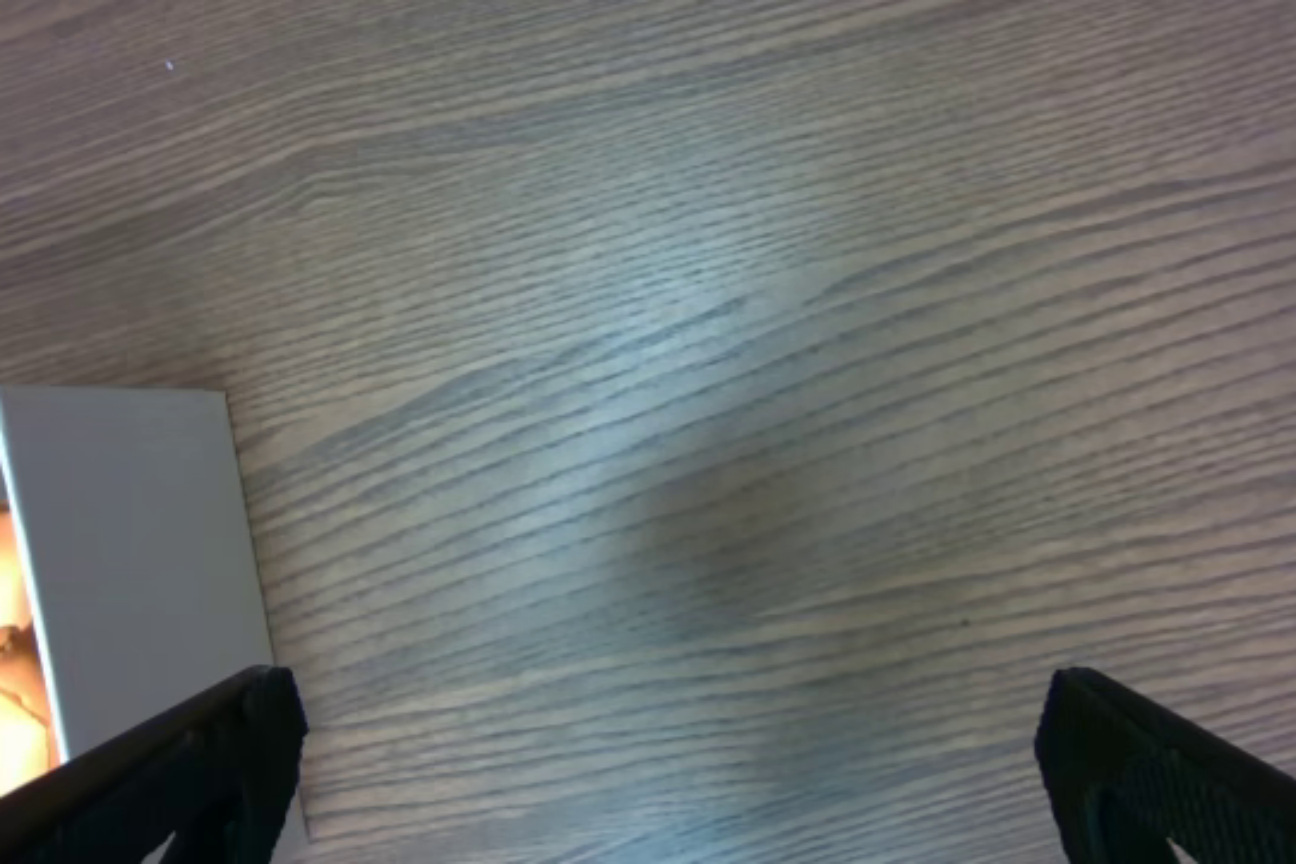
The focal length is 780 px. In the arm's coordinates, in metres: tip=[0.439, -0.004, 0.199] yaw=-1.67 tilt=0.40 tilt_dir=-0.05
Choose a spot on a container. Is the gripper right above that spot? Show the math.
Container: pixel (126, 541)
Where the gripper would land: (671, 504)
Error right in the image ≈ -0.170 m
Error up in the image ≈ -0.006 m
Image right, in the arm's axes = (cos(yaw), sin(yaw)) = (cos(-1.67), sin(-1.67)) = (-0.099, -0.995)
Image up, in the arm's axes = (-sin(yaw), cos(yaw)) = (0.995, -0.099)
Move = error right × image right + error up × image up = -0.170 × (-0.099, -0.995) + (-0.006) × (0.995, -0.099) = (0.011, 0.170) m
New position = tip + move = (0.439, -0.004) + (0.011, 0.170) = (0.450, 0.166) m
Distance to move = √(0.011² + 0.170²) = 0.170 m
Lined up (within 0.02 m)? 0.170 ≥ 0.02, so no
